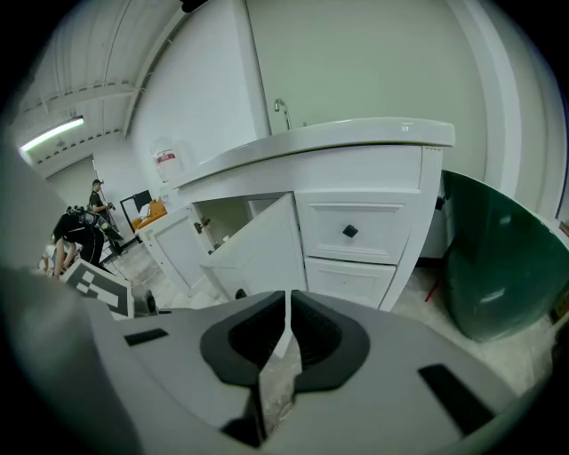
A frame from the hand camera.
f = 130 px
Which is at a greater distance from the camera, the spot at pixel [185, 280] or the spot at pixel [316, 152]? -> the spot at pixel [185, 280]
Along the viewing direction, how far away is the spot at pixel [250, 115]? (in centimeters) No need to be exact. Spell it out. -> seventy-one centimetres
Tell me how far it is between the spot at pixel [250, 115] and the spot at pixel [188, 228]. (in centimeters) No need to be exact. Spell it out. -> seventy-eight centimetres
